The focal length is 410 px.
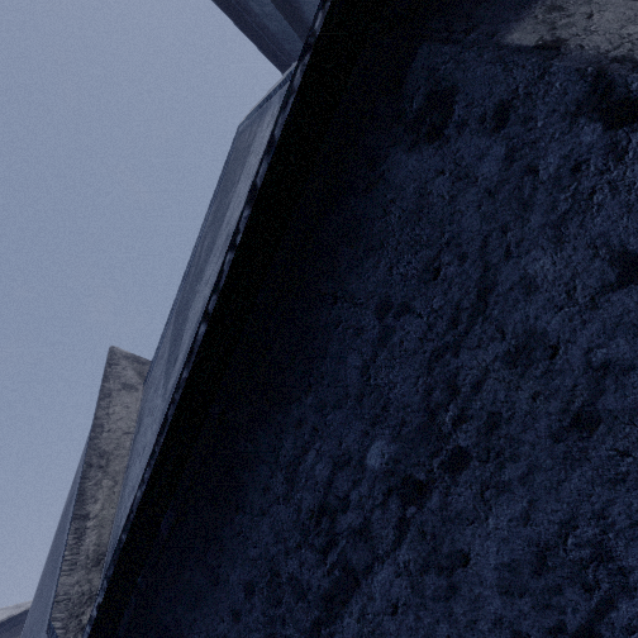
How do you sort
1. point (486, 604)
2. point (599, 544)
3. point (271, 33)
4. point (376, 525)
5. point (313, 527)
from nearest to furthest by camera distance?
point (599, 544) → point (486, 604) → point (376, 525) → point (313, 527) → point (271, 33)

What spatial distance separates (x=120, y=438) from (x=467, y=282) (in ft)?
22.4

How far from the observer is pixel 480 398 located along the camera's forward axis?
2277mm

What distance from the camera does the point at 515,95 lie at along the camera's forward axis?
2239mm

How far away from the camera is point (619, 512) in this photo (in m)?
1.98

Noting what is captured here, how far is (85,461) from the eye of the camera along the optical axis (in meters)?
6.15

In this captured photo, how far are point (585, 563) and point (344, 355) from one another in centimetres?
161

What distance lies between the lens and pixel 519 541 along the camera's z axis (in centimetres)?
217

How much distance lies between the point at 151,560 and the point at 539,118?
433cm

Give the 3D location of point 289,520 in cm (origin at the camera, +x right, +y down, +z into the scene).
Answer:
(-22, 142, 283)

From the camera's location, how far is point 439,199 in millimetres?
2408

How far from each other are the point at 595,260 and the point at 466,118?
1.03 metres

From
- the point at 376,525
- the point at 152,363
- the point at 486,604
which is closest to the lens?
the point at 486,604

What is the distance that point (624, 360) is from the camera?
1992 millimetres

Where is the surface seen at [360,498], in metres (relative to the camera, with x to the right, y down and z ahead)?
(0.25, 1.14, 2.59)

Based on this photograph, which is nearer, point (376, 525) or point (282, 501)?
point (376, 525)

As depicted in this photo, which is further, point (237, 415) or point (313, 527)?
point (237, 415)

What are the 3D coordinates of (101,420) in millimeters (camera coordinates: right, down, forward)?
(-4022, 1881, 7223)

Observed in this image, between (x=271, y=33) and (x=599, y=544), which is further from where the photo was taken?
(x=271, y=33)

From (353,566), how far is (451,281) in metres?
1.89

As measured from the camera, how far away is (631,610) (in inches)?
76.9

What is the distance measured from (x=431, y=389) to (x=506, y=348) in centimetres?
47

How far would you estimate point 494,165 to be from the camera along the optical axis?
228 cm
